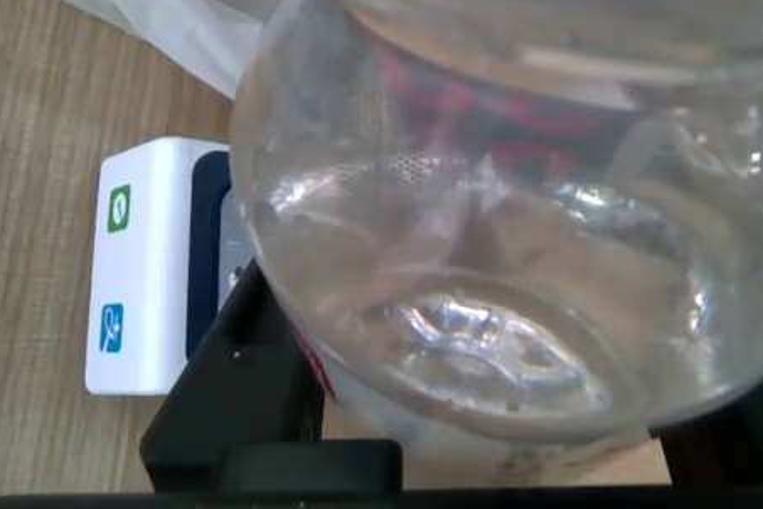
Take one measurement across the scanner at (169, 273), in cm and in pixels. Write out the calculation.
Real size ≈ 9.2 cm
Opposite edges: (162, 394), (179, 137)
Apparent size = √((179 - 162)² + (394 - 137)²) = 258 px
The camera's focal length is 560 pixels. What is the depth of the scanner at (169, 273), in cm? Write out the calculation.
Depth = focal length · real size / apparent size = 560 · 9.2 / 258 = 20.0 cm
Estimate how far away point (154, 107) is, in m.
0.26
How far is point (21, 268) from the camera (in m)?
0.21
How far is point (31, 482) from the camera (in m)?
0.20
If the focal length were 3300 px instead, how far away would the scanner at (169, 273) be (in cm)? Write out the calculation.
Depth = focal length · real size / apparent size = 3300 · 9.2 / 258 = 117.7 cm
